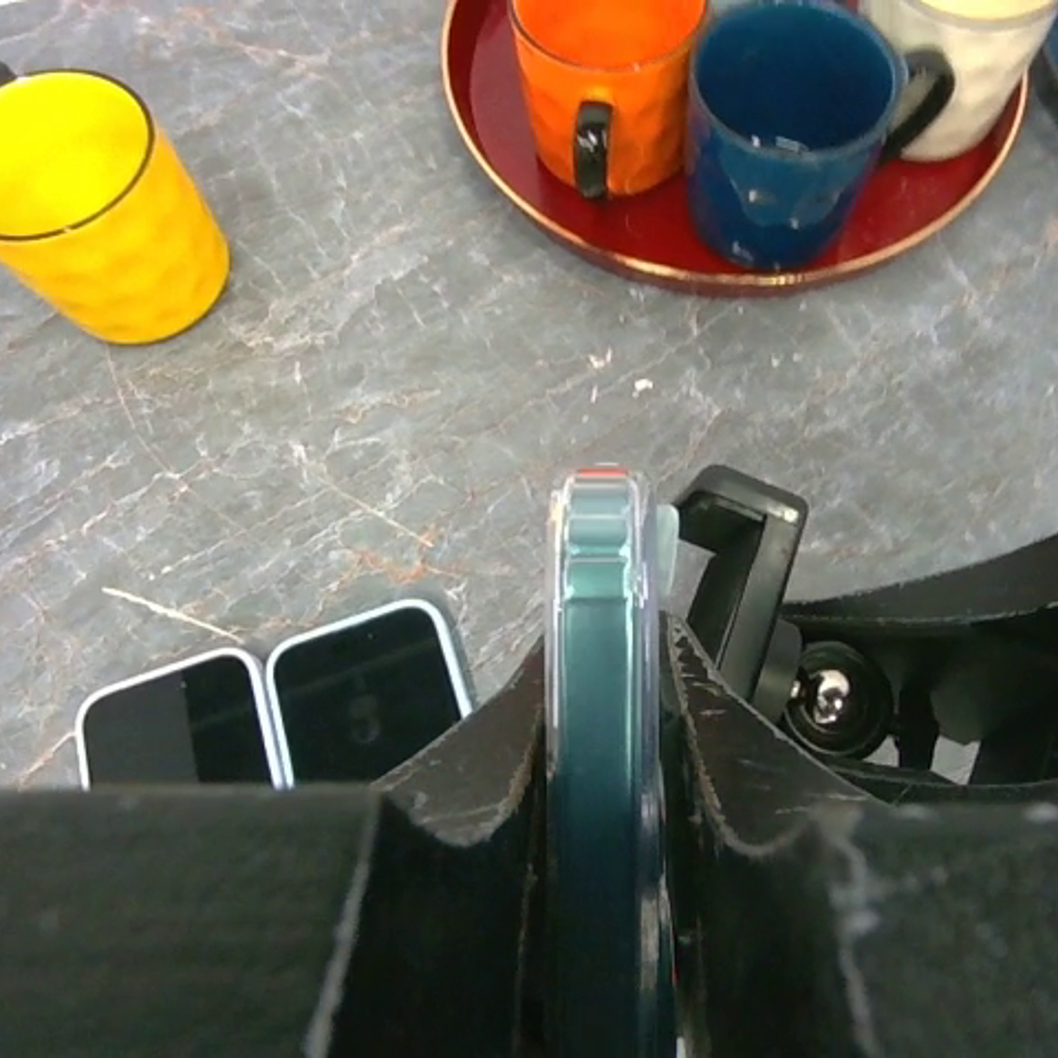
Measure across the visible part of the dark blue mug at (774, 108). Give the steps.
True size ≈ 9.1 cm
Endpoints: (697, 45), (864, 182)
Size in pixels = sqrt((864 - 697)^2 + (182 - 45)^2) = 216 px
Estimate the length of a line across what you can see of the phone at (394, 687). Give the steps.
True size ≈ 7.6 cm
Endpoints: (277, 726), (459, 666)
Size in pixels = sqrt((459 - 277)^2 + (726 - 666)^2) = 192 px
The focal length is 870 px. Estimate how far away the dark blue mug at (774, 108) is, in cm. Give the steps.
Depth = focal length * true size / size in pixels = 870 * 9.1 / 216 = 36.7 cm
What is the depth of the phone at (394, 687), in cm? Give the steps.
Depth = focal length * true size / size in pixels = 870 * 7.6 / 192 = 34.4 cm
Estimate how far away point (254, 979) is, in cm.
3.0
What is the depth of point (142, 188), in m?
0.344
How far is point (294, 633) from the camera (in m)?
0.367
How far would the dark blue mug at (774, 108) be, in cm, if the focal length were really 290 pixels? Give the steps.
Depth = focal length * true size / size in pixels = 290 * 9.1 / 216 = 12.2 cm
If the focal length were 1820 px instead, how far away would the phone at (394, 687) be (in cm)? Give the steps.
Depth = focal length * true size / size in pixels = 1820 * 7.6 / 192 = 72.0 cm
